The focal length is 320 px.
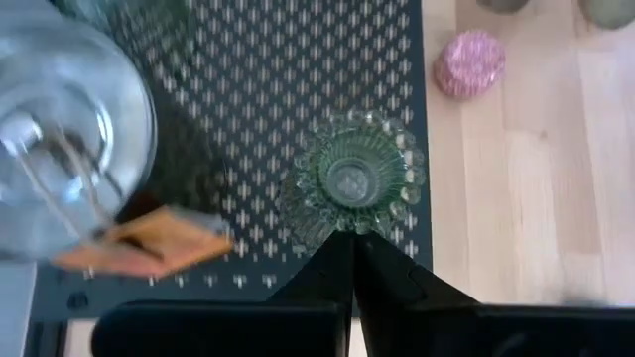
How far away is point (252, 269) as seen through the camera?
17.8cm

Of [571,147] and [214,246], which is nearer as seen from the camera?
[214,246]

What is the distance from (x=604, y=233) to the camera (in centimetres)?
33.1

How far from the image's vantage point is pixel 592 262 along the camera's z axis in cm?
32.6

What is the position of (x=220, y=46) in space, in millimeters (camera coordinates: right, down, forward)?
(-62, -84, 199)

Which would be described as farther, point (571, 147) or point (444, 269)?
point (571, 147)

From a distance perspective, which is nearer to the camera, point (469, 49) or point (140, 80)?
point (140, 80)

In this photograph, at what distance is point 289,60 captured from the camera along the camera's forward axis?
200mm

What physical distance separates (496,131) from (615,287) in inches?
7.72

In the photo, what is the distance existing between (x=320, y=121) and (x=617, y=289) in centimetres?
35.8

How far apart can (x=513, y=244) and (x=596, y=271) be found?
90 millimetres

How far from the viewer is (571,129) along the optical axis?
34.8 cm

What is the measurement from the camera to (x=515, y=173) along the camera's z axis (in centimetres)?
33.7

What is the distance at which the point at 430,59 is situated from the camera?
1.155 feet

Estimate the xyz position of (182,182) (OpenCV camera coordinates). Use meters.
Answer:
(-0.078, 0.001, 0.181)

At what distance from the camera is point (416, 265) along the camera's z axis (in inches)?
2.93

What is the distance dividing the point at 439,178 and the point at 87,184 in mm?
305

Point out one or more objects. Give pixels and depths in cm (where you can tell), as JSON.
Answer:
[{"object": "green holder", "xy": [349, 178]}, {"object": "rack", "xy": [297, 59], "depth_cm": 20.0}]
